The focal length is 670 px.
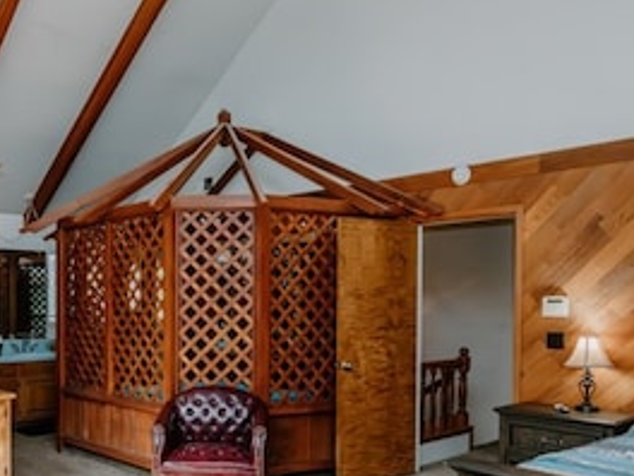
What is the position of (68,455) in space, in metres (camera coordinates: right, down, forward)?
(-2.25, 1.97, 5.63)

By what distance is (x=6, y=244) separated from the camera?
25.6 ft

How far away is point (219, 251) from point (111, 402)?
5.36 ft

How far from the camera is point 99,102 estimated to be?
6837mm

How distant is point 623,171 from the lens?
5105 mm

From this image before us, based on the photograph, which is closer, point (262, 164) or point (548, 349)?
point (548, 349)

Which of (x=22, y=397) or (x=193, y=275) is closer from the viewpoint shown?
(x=193, y=275)

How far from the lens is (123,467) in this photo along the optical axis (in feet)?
17.3

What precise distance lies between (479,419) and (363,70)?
12.5 feet

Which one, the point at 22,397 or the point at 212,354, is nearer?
the point at 212,354

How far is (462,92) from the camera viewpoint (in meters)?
5.91

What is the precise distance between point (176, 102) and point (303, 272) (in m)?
3.16

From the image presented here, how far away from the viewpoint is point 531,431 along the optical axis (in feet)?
15.7

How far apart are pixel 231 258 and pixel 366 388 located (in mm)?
1466

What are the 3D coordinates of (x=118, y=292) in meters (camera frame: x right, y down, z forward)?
(-1.73, 0.47, 5.64)

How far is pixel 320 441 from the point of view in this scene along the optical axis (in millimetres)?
5368

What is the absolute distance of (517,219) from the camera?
5.54 meters

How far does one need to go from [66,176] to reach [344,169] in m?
3.59

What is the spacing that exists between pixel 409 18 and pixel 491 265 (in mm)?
2829

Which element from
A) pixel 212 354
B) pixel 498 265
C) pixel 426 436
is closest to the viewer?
pixel 212 354

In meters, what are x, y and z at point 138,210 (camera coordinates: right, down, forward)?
(-1.50, -0.22, 5.50)

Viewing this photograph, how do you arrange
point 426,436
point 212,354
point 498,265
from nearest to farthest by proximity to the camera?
point 212,354, point 426,436, point 498,265

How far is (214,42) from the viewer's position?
23.9 ft
